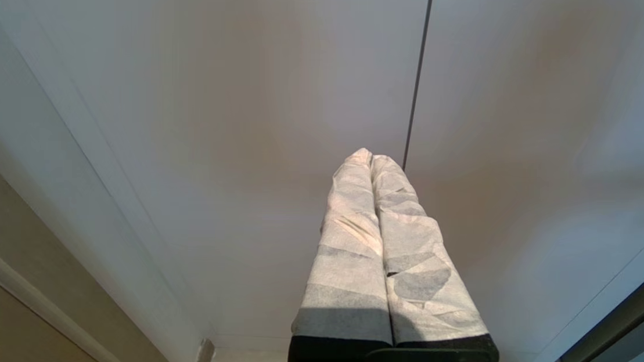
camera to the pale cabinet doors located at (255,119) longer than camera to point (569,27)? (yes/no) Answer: Yes.
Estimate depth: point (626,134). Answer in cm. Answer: About 42.8 centimetres.
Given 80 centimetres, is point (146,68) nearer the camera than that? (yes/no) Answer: Yes.
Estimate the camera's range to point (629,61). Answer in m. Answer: About 0.372 metres.
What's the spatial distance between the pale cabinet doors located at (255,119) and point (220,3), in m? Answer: About 0.144 metres.
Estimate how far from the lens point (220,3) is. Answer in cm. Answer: About 39.9 centimetres.
